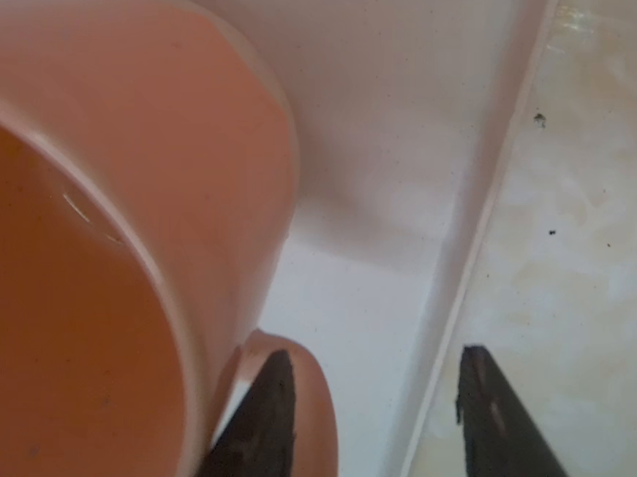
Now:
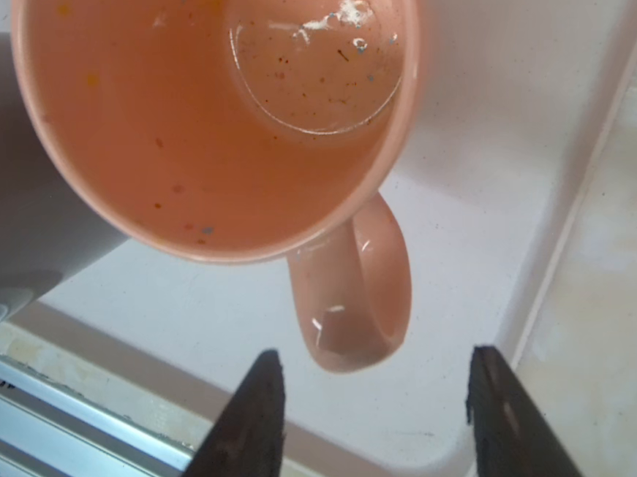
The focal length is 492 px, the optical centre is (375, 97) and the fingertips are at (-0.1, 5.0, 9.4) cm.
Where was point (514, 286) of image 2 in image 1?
[404, 380]
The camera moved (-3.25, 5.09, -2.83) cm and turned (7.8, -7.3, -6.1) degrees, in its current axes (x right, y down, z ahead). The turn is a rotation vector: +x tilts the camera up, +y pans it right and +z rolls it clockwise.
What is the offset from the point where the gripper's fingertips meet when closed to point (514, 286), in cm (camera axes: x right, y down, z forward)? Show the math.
Match in image 1: (404, 380)
Lens distortion: small
With the camera's turn undone = (404, 380) rotated by (-7.8, 7.3, 6.1) degrees = (436, 487)
Parallax in y = 487 - 286 = 201 px
Pixels from centre = 487 - 97 = 390 px
Depth = (focal length · move down - pixels from centre · move ahead) / parallax = (492 · 5.09 - 390 · (-2.83)) / 201 = (2504.28 - (-1103.7)) / 201 = 3607.98 / 201 = 18.0 cm
Right of the camera ≈ 5.1 cm
Down from the camera ≈ 6.5 cm
From the fingertips = (right, down, depth) - fingertips = (5.1, 6.5, 18.0) - (-0.1, 5.0, 9.4) = (5.2, 1.5, 8.6) cm
Between the fingers? no
